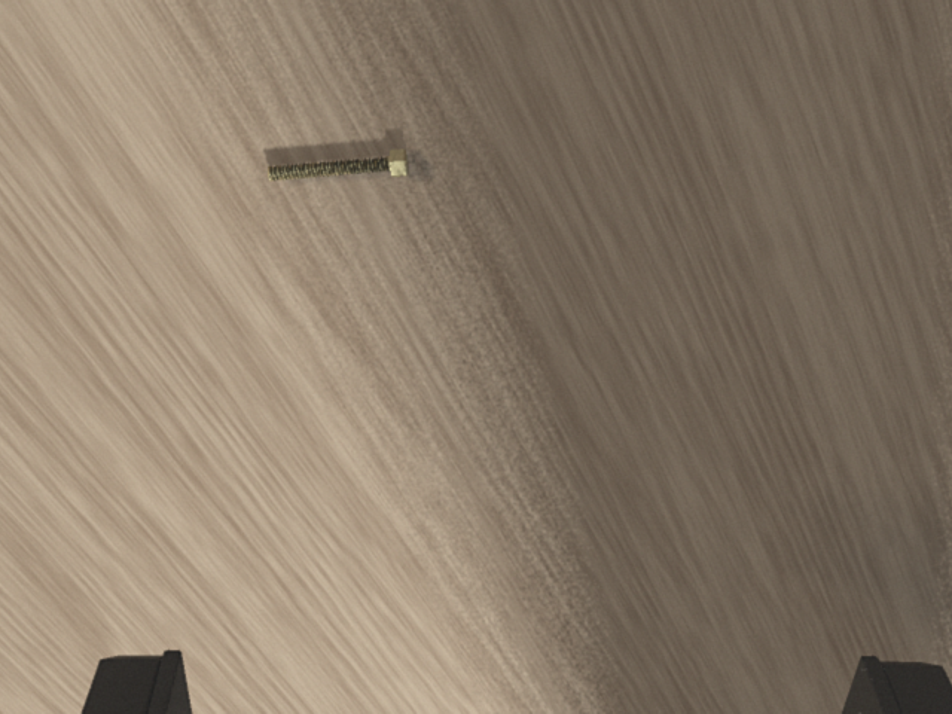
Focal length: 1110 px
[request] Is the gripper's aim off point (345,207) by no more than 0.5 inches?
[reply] Nope
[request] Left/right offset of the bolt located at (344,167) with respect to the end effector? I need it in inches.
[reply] Left 1.0 inches
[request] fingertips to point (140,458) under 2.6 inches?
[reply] Nope
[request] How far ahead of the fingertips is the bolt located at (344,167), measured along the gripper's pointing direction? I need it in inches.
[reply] ~4.2 inches
